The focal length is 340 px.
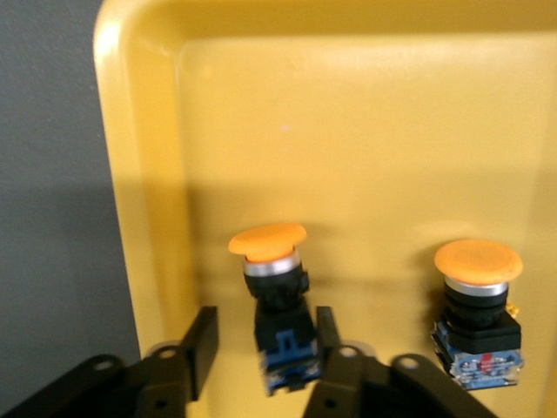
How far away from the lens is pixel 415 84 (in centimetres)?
16.5

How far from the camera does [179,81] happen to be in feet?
0.54

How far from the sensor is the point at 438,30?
6.05 inches

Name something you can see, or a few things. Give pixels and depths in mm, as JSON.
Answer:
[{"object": "yellow button", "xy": [274, 300], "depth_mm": 162}]

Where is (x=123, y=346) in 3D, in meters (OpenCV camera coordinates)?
(-0.102, 0.088, 0.217)

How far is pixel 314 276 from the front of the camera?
7.70 inches

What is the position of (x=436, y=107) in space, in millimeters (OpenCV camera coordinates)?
(78, -51, 168)

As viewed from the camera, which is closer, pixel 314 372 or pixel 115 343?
pixel 314 372

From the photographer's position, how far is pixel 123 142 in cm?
14.8

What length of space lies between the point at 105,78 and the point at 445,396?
16.4 cm

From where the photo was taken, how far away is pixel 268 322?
0.16 metres

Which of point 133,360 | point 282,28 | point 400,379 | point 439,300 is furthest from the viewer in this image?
point 133,360

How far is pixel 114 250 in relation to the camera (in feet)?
0.65

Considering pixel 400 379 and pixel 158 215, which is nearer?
pixel 400 379

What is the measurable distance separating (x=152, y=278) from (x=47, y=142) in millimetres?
97

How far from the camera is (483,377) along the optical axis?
7.05 inches

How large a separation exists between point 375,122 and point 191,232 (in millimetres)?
115

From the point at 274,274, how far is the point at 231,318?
6.3 cm
